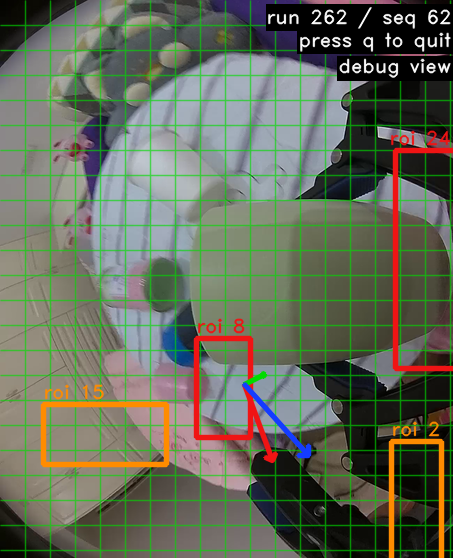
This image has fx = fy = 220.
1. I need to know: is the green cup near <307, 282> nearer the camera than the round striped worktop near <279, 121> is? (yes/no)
Yes.
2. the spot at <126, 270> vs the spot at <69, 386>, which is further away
The spot at <69, 386>.
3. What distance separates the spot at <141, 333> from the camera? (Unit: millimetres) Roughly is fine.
Approximately 360 millimetres.
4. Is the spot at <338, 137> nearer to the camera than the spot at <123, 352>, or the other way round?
The spot at <338, 137>.
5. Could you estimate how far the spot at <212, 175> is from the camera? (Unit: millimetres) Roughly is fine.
Approximately 171 millimetres.
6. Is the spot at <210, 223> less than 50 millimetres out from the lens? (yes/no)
No.
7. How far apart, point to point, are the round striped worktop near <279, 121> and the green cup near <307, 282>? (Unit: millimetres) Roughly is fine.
Approximately 171 millimetres.
